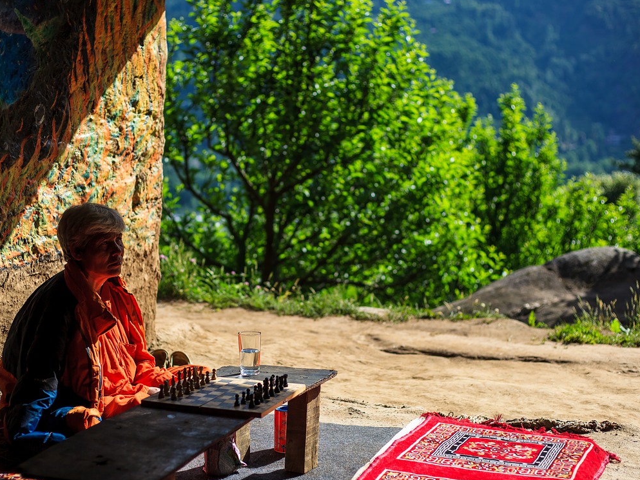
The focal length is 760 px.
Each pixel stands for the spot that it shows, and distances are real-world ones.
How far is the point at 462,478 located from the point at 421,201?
8.21 meters

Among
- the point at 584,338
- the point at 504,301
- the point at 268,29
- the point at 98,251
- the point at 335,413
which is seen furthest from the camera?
the point at 268,29

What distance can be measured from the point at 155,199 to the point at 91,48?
1.40 metres

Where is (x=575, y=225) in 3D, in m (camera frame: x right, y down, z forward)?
(6.57, -0.36, 19.82)

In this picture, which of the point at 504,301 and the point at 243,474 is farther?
the point at 504,301

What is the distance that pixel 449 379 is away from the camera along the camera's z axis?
609 cm

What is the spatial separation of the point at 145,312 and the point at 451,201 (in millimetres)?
7443

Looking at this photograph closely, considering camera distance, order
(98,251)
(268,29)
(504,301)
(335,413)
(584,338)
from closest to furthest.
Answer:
1. (98,251)
2. (335,413)
3. (584,338)
4. (504,301)
5. (268,29)

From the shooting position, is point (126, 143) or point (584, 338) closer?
point (126, 143)

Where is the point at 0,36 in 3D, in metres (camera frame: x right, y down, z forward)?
(-1.86, -1.19, 4.35)

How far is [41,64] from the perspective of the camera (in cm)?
470

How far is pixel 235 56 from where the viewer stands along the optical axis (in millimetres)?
11194

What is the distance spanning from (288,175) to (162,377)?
25.6 feet

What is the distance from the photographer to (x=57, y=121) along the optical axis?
486 cm

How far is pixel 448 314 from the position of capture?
9.05m

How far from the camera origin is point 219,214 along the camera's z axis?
12.5 meters

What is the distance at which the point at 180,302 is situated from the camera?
29.7 ft

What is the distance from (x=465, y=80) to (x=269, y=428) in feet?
239

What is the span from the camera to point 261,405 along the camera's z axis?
313 cm

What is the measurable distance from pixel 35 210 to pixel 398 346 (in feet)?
12.4

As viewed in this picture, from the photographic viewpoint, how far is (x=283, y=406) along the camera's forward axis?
4.05 meters

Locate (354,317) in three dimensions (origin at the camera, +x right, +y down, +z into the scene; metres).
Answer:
(0.39, 0.89, 8.67)

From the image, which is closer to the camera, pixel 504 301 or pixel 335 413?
pixel 335 413
